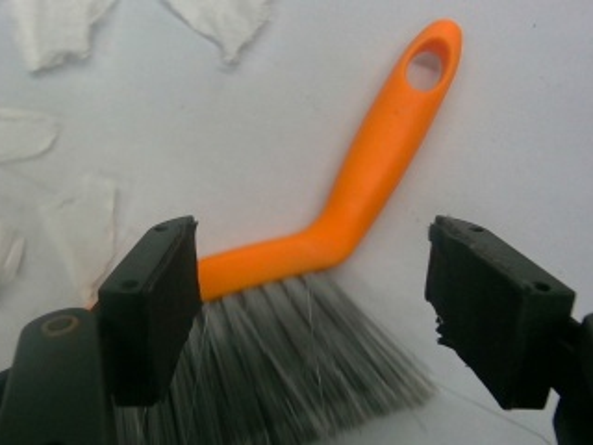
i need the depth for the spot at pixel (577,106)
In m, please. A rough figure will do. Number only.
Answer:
0.18
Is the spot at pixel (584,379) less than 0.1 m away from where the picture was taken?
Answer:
Yes
